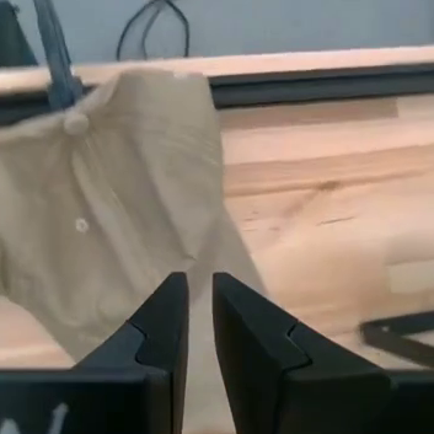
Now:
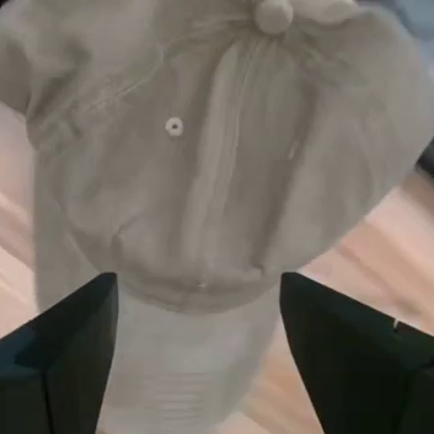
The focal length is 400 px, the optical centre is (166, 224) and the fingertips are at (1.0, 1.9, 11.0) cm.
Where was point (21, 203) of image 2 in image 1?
[45, 340]
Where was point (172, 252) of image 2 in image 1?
[134, 291]
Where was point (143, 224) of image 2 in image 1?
[108, 290]
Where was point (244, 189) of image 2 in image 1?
[145, 221]
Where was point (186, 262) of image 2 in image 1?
[146, 289]
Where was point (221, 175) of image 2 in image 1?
[125, 226]
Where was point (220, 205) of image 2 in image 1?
[137, 242]
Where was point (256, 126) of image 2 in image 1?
[121, 183]
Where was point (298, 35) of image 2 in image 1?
[100, 118]
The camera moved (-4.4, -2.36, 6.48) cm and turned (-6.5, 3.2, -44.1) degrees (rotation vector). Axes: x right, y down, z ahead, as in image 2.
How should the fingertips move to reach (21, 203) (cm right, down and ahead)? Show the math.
Match in image 1: (45, 340)
Lens distortion: small
Corrected for the turn = (45, 340) rotated by (6.5, -3.2, 44.1) degrees = (-7, 173)
Shift in y = 173 - 203 = -30 px
Pixels from centre = 173 - 224 = -51 px
Depth = (focal length × move down - pixels from centre × move ahead) / shift = (400 × (-2.36) - (-51) × 6.48) / (-30) = (-944 - (-330.48)) / (-30) = -613.52 / (-30) = 20.5 cm
Right of the camera = (x - centre x) × depth / focal length = (21 - 166) × 20.5 / 400 = -7.4 cm
Down from the camera = (y - centre y) × depth / focal length = (203 - 224) × 20.5 / 400 = -1.1 cm
Offset = (right, down, depth) - fingertips = (-7.4, -1.1, 20.5) - (1.0, 1.9, 11.0) = (-8.4, -3.0, 9.5) cm
If I closed now, would that point be between the fingertips? no
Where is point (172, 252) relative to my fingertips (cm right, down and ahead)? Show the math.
Match in image 1: (134, 291)
Lens distortion: small
Corrected for the turn = (134, 291) rotated by (6.5, -3.2, 44.1) degrees = (93, 201)
Shift in x = 93 - 172 = -79 px
Pixels from centre = 93 - 166 = -73 px
Depth = (focal length × move right - pixels from centre × move ahead) / shift = (400 × (-4.4) - (-73) × 6.48) / (-79) = (-1760 - (-473.04)) / (-79) = -1286.96 / (-79) = 16.3 cm
Right of the camera = (x - centre x) × depth / focal length = (172 - 166) × 16.3 / 400 = 0.2 cm
Down from the camera = (y - centre y) × depth / focal length = (252 - 224) × 16.3 / 400 = 1.1 cm
Offset = (right, down, depth) - fingertips = (0.2, 1.1, 16.3) - (1.0, 1.9, 11.0) = (-0.8, -0.8, 5.3) cm
If I closed now, would that point be between the fingertips? no
